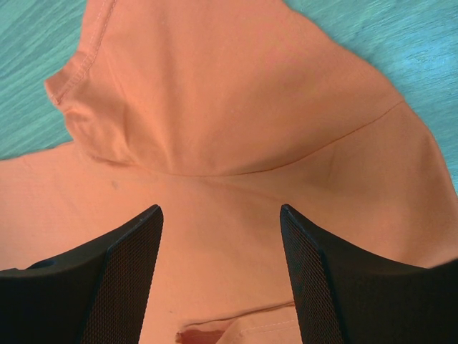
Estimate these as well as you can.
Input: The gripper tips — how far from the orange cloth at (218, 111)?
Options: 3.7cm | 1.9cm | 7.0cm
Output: 7.0cm
